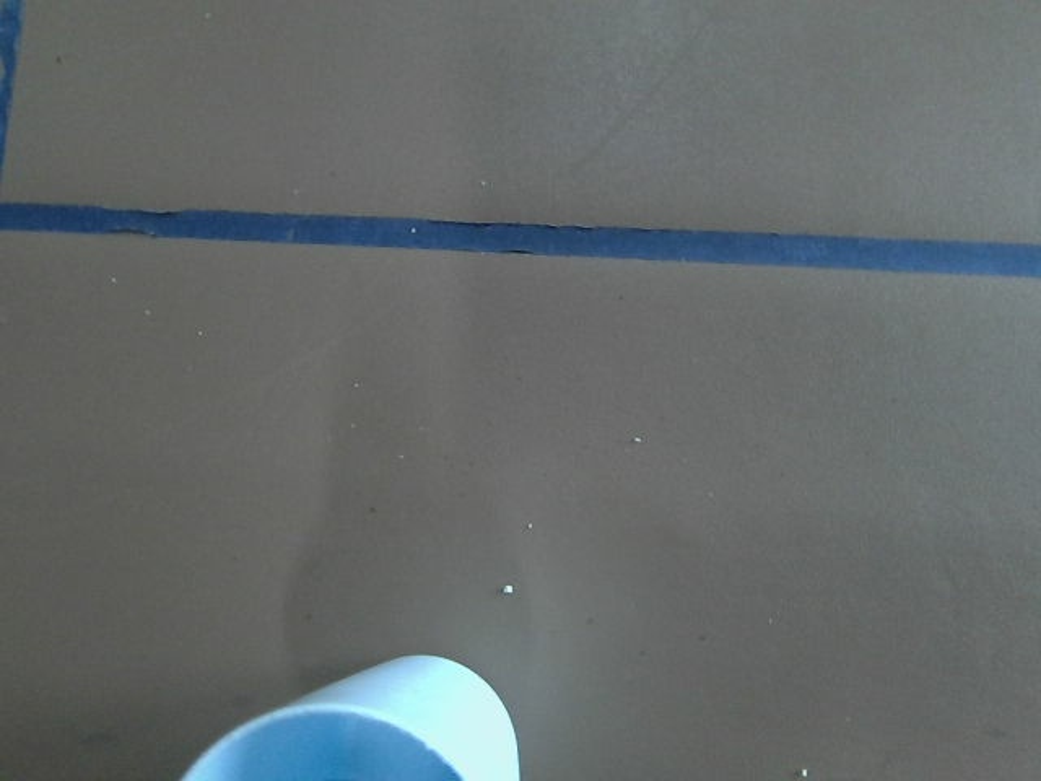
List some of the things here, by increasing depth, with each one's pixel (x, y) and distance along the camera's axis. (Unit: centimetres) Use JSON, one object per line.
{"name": "blue tape", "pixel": [999, 259], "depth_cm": 22.6}
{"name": "blue tape", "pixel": [8, 59], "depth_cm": 26.6}

